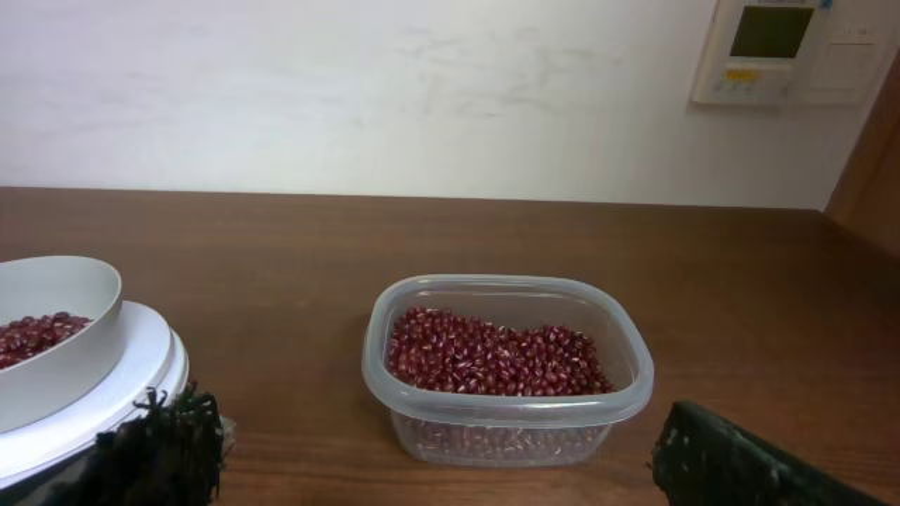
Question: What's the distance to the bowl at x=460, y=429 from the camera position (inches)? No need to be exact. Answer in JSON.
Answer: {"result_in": 10}

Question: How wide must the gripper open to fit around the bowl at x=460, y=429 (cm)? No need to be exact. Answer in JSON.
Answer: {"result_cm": 16}

